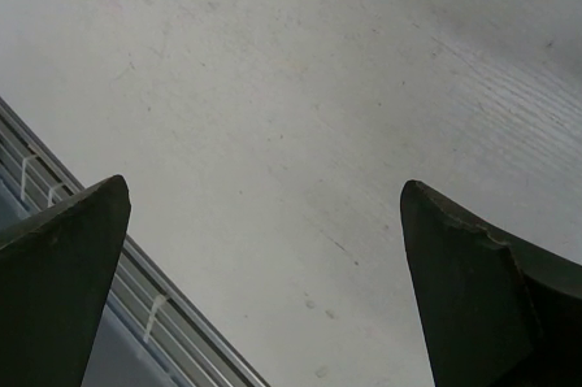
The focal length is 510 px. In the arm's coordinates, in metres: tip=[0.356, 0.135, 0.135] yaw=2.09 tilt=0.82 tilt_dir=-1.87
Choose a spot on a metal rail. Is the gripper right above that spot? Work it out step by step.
Metal rail: at (208, 369)
Going straight down, the gripper lands at: (423, 107)
Gap right in the picture ~ -0.173 m
Gap up in the picture ~ -0.265 m
Picture right, in the arm's axes = (cos(yaw), sin(yaw)) = (cos(2.09), sin(2.09)) = (-0.496, 0.868)
Picture up, in the arm's axes = (-sin(yaw), cos(yaw)) = (-0.868, -0.496)
Move = gap right * picture right + gap up * picture up = -0.173 * (-0.496, 0.868) + (-0.265) * (-0.868, -0.496) = (0.316, -0.019) m
Target = tip + move = (0.356, 0.135) + (0.316, -0.019) = (0.672, 0.116) m
Distance to move = sqrt(0.316**2 + (-0.019)**2) = 0.317 m
Lined up (within 0.02 m)? 0.317 >= 0.02, so no
